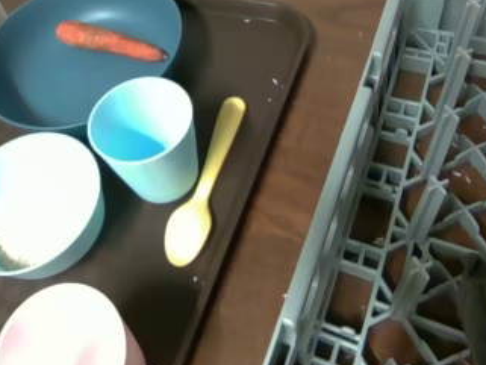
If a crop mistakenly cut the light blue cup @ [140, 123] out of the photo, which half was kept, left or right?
right
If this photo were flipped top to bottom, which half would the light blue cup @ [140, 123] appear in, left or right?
left
